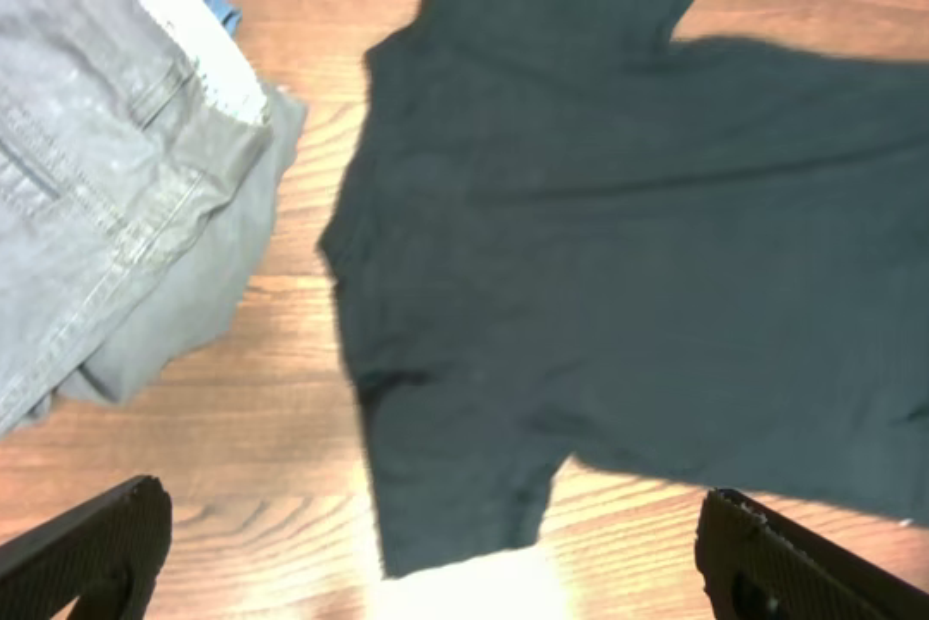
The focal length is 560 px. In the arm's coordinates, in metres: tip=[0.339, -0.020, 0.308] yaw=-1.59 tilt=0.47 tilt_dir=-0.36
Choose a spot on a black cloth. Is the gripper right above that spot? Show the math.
Black cloth: at (654, 241)
Spot straight below the gripper: (362, 352)
Gap right in the picture ≈ 0.229 m
Gap up in the picture ≈ 0.086 m
Picture right, in the arm's axes = (cos(yaw), sin(yaw)) = (cos(-1.59), sin(-1.59)) = (-0.019, -1.000)
Picture up, in the arm's axes = (-sin(yaw), cos(yaw)) = (1.000, -0.019)
Move = gap right × picture right + gap up × picture up = 0.229 × (-0.019, -1.000) + 0.086 × (1.000, -0.019) = (0.082, -0.231) m
Goal = tip + move = (0.339, -0.020) + (0.082, -0.231) = (0.421, -0.251) m
Distance to move = √(0.082² + (-0.231)²) = 0.245 m
Lined up (within 0.02 m)? 0.245 ≥ 0.02, so no
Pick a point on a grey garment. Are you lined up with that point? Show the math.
Grey garment: at (66, 161)
Spot straight below the gripper: (362, 352)
Gap right in the picture ≈ -0.154 m
Gap up in the picture ≈ 0.107 m
Picture right, in the arm's axes = (cos(yaw), sin(yaw)) = (cos(-1.59), sin(-1.59)) = (-0.019, -1.000)
Picture up, in the arm's axes = (-sin(yaw), cos(yaw)) = (1.000, -0.019)
Move = gap right × picture right + gap up × picture up = -0.154 × (-0.019, -1.000) + 0.107 × (1.000, -0.019) = (0.110, 0.152) m
Goal = tip + move = (0.339, -0.020) + (0.110, 0.152) = (0.449, 0.132) m
Distance to move = √(0.110² + 0.152²) = 0.188 m
Lined up (within 0.02 m)? 0.188 ≥ 0.02, so no
